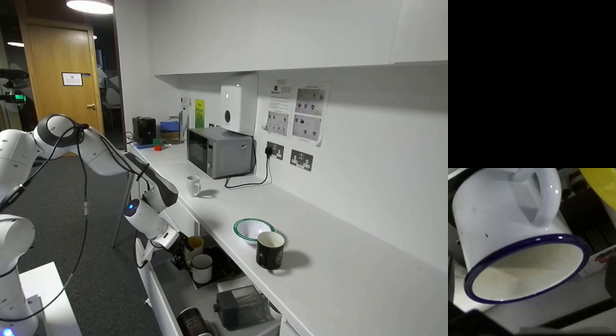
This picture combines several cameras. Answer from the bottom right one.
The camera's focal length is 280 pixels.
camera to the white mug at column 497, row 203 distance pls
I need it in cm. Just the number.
19
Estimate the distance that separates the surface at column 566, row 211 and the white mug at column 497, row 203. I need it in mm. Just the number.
130
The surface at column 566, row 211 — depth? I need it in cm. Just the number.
30
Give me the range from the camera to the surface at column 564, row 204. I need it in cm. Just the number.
29
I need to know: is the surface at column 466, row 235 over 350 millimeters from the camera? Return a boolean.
false
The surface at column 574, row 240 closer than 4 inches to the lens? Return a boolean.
false
